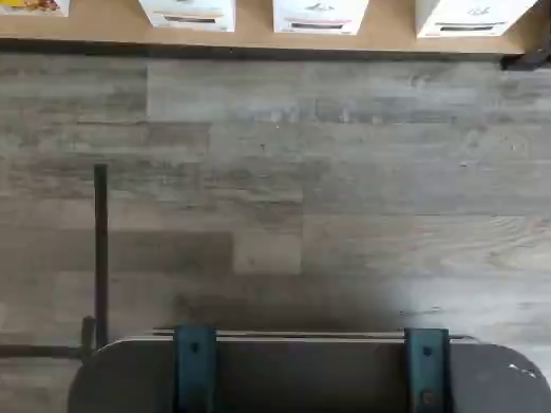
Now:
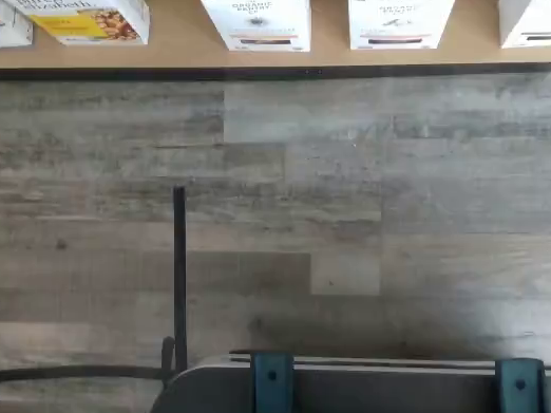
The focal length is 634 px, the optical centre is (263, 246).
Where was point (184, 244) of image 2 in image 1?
[105, 221]
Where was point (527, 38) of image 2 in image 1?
[441, 28]
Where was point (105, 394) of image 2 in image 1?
[21, 375]
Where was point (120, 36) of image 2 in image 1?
[39, 7]
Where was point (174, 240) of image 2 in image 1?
[95, 217]
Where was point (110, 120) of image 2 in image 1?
[28, 94]
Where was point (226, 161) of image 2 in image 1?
[149, 139]
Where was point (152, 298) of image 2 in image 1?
[71, 277]
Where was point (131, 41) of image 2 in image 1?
[50, 13]
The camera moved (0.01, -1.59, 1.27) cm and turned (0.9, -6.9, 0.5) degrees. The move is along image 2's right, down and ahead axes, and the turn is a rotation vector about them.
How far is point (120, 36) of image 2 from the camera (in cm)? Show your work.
In image 1: (39, 7)
Lens distortion: small
With the camera's turn undone = (39, 7) rotated by (-0.9, 6.9, -0.5) degrees = (121, 28)
Shift in y = 28 − 36 = -8 px, too small to triangulate
Depth ≈ 91.7 cm
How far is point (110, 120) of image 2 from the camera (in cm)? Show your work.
In image 1: (28, 94)
Lens distortion: small
With the camera's turn undone = (28, 94) rotated by (-0.9, 6.9, -0.5) degrees = (111, 111)
Shift in y = 111 − 120 = -9 px, too small to triangulate
Depth ≈ 103.5 cm
